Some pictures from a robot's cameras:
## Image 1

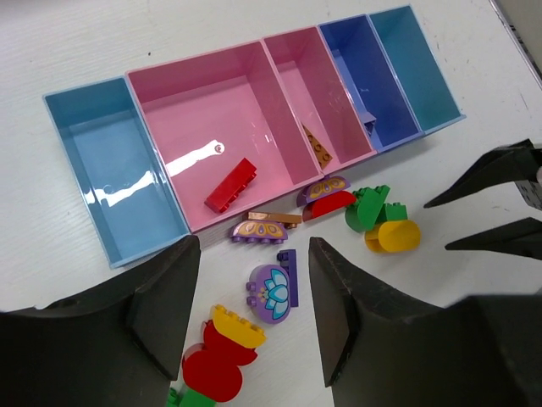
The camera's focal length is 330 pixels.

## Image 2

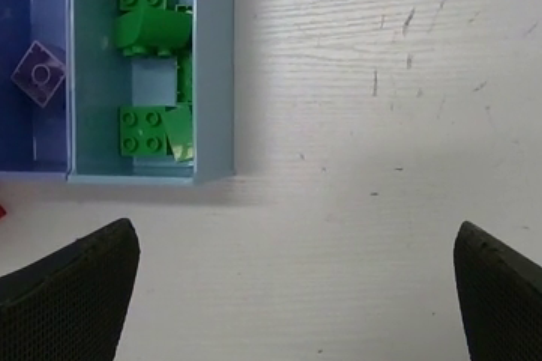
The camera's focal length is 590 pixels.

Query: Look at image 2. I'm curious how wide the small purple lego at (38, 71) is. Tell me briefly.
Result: It measures about 0.031 metres.
